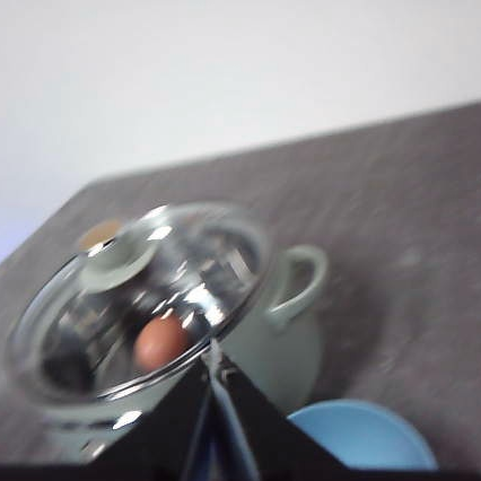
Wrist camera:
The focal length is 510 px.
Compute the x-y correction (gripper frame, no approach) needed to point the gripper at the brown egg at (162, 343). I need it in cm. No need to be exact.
Left: 4 centimetres and down: 15 centimetres
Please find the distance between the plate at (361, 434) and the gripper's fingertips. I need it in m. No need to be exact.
0.25 metres
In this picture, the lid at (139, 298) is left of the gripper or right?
Left
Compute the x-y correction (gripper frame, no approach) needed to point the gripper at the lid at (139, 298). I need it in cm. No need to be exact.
Left: 8 centimetres and down: 14 centimetres
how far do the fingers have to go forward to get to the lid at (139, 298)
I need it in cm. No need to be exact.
35 centimetres
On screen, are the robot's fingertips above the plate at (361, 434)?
Yes
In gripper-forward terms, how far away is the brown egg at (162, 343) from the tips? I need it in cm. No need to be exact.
27 centimetres
